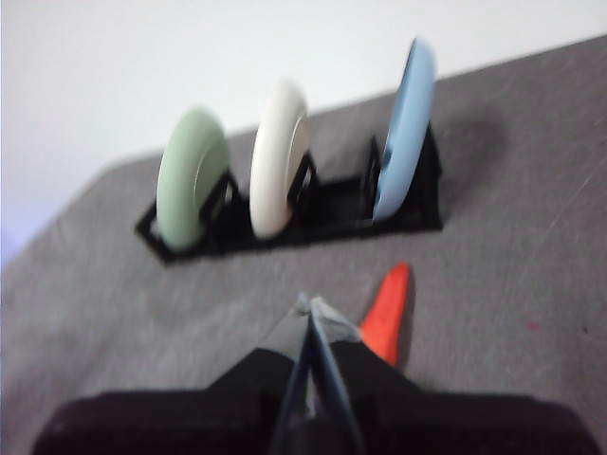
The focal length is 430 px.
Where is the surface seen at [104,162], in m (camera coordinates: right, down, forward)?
(-0.517, -0.160, 1.076)

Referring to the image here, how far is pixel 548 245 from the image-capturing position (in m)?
0.403

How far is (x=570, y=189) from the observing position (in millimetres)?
444

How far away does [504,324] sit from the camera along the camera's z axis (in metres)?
0.363

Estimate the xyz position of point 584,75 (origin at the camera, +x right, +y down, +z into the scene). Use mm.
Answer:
(371, -205, 582)

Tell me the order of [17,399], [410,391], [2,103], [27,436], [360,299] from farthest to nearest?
1. [2,103]
2. [17,399]
3. [27,436]
4. [360,299]
5. [410,391]

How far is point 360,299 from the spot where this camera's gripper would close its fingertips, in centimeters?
31.6

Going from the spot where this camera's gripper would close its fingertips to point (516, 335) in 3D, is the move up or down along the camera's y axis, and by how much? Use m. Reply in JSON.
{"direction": "down", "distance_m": 0.063}

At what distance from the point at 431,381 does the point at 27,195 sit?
1.249 metres

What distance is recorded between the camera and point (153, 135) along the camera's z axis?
98.9 cm

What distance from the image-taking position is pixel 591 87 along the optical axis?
55.7 centimetres

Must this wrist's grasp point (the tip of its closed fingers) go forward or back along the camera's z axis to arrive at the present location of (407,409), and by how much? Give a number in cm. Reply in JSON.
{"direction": "back", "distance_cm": 7.8}

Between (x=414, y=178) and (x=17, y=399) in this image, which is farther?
(x=17, y=399)

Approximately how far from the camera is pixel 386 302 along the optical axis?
1.298 ft

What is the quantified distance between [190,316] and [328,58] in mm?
518

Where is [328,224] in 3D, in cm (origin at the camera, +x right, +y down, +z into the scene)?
(2.2, -0.2, 53.5)

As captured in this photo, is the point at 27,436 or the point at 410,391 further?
the point at 27,436

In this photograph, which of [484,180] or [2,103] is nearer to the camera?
[484,180]

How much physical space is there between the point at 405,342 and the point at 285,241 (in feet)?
0.696

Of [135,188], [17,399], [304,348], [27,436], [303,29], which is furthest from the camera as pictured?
[135,188]

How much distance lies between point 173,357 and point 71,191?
0.880 metres

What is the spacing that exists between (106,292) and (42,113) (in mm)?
614

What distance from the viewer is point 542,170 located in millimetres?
479

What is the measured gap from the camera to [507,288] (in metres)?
0.387

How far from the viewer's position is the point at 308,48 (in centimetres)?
77.2

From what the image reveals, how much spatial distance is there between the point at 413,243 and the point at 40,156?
104.0cm

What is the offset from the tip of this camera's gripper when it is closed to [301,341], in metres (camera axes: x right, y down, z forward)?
(-0.002, 0.002, -0.031)
